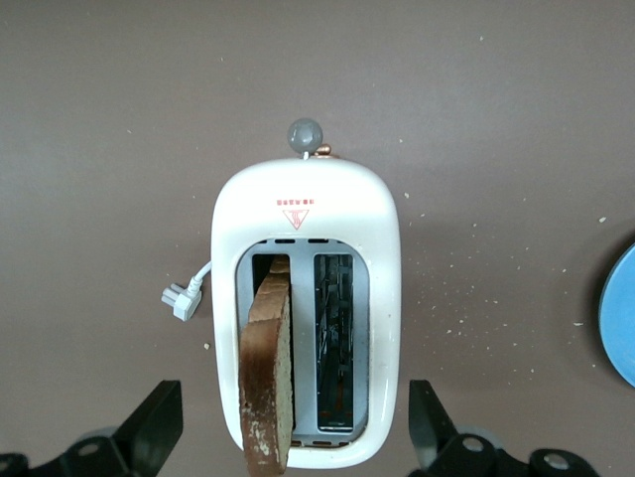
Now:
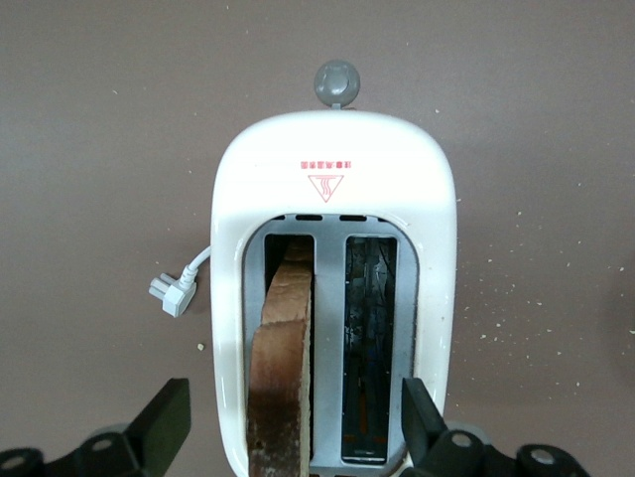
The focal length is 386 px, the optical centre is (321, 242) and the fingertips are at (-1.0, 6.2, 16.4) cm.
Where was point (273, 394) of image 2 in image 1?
[255, 370]
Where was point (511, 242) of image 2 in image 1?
[469, 250]
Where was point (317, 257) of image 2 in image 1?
[292, 271]
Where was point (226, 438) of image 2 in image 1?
[225, 404]
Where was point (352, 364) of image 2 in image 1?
[332, 355]
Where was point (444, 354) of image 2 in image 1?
[393, 345]
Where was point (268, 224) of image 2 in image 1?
[254, 246]
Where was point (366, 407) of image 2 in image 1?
[342, 390]
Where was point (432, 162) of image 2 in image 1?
[376, 197]
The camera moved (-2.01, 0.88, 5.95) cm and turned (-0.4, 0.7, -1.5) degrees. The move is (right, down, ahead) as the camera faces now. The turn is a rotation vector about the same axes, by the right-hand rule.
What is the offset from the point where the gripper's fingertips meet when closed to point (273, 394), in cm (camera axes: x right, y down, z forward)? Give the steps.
Same point in image 1: (255, 370)
Lens distortion: small
Without the rotation = (255, 370) rotated by (0.4, -0.7, 1.5) degrees = (247, 365)
Parallax in y = 365 - 394 = -29 px
Pixels from centre = 365 - 242 = 123 px
Depth = (focal length × move down - pixels from centre × move ahead) / parallax = (386 × 0.88 - 123 × 5.95) / (-29) = (339.68 - 731.85) / (-29) = -392.17 / (-29) = 13.5 cm
Right of the camera = (x - centre x) × depth / focal length = (273 - 321) × 13.5 / 386 = -1.7 cm
Down from the camera = (y - centre y) × depth / focal length = (394 - 242) × 13.5 / 386 = 5.3 cm
From the fingertips = (right, down, depth) - fingertips = (-1.7, 5.3, 13.5) - (-1.0, 6.2, 16.4) = (-0.7, -0.9, -2.9) cm
Between the fingers? maybe
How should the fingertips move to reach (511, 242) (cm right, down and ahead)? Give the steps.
Same point in image 1: (469, 250)
Lens distortion: small
Without the rotation = (469, 250) rotated by (0.4, -0.7, 1.5) degrees = (463, 251)
Parallax in x = 463 - 511 = -48 px
Pixels from centre = 463 - 321 = 142 px
Depth = (focal length × move right - pixels from centre × move ahead) / parallax = (386 × (-2.01) - 142 × 5.95) / (-48) = (-775.86 - 844.9) / (-48) = -1620.76 / (-48) = 33.8 cm
Right of the camera ≈ 16.8 cm
Down from the camera ≈ 0.0 cm
From the fingertips = (right, down, depth) - fingertips = (16.8, 0.0, 33.8) - (-1.0, 6.2, 16.4) = (17.8, -6.2, 17.4) cm
Between the fingers? no
